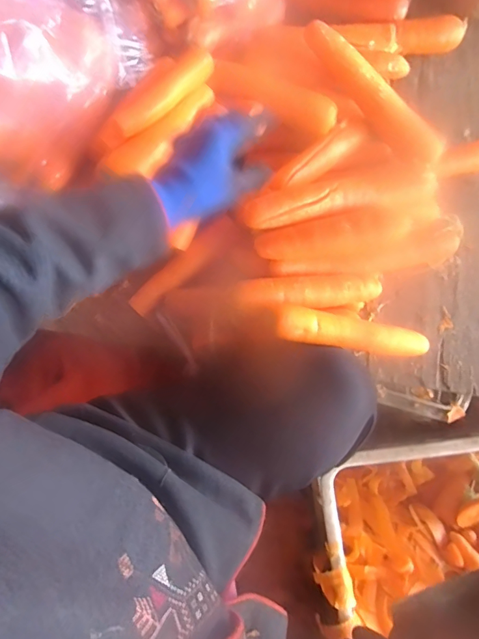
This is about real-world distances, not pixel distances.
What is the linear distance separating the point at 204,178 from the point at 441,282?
0.382 m

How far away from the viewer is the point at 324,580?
493 mm

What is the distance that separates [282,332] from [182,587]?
0.919 ft

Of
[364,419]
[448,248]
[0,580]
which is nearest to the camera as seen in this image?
[0,580]

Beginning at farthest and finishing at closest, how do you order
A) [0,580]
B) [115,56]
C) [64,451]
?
[115,56] → [64,451] → [0,580]

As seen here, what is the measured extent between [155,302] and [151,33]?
1.202 ft

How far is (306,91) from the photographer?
54.3 centimetres

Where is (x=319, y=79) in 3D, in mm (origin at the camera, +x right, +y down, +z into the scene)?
(104, -315, 532)

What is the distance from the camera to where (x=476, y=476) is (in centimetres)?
59.9

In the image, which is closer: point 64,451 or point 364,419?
point 64,451

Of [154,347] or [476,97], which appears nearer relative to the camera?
[154,347]

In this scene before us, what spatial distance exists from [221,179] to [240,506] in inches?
12.41

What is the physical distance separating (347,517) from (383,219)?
1.348 ft

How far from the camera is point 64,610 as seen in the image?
161 millimetres

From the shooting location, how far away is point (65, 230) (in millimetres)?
320

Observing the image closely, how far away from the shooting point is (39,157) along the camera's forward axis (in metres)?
0.487

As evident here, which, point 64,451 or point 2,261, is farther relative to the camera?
point 2,261

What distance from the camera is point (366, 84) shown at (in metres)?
0.529

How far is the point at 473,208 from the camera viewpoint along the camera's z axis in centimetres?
59.8

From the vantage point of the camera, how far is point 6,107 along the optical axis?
383 millimetres

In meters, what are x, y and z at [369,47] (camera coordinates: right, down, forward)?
(0.184, -0.385, 0.574)

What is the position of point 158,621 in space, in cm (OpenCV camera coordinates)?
(-4.1, 15.2, 20.4)

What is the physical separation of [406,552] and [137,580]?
1.516ft
